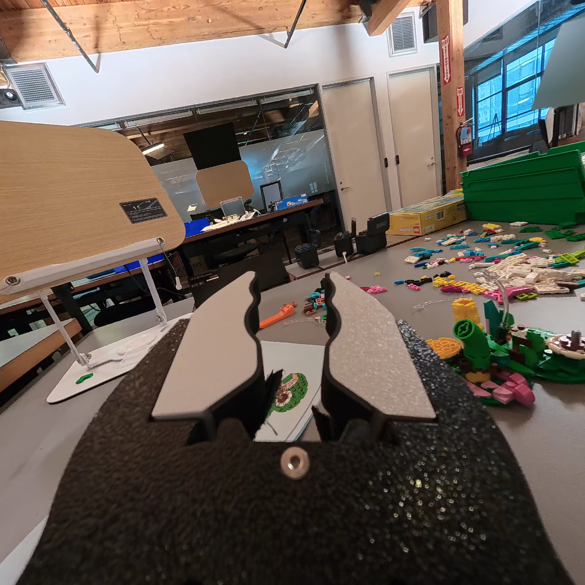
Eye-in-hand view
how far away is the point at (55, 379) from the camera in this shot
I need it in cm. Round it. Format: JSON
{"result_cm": 41}
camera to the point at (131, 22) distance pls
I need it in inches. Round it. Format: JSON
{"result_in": 111}
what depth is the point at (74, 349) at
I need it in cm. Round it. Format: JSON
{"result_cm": 38}
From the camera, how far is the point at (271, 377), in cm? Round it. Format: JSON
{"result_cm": 26}
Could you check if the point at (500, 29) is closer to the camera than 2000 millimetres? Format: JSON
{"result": false}
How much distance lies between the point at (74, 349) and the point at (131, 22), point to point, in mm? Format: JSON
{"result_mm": 4305}
